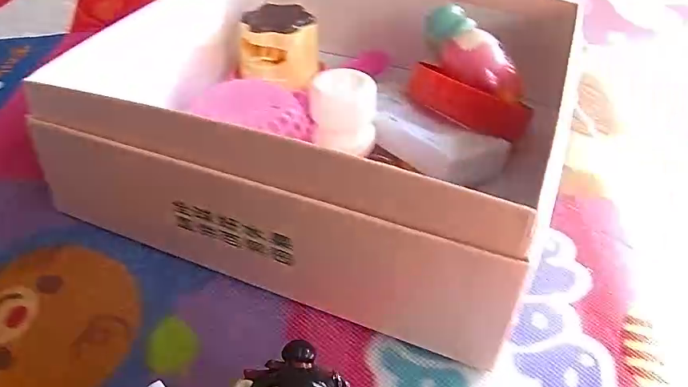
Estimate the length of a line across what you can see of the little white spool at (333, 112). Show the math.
Real span ≈ 2.7 cm
Opposite edges: (310, 112), (376, 112)
Span in the image = 376 - 310 = 66 px
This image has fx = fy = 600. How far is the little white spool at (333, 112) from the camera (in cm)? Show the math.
Depth = focal length · real span / span in the image = 600 · 2.7 / 66 = 24.5 cm
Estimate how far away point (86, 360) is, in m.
0.21
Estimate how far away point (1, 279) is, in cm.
23.9
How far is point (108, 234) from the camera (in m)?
0.26
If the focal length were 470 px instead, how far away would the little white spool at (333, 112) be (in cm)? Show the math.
Depth = focal length · real span / span in the image = 470 · 2.7 / 66 = 19.2 cm
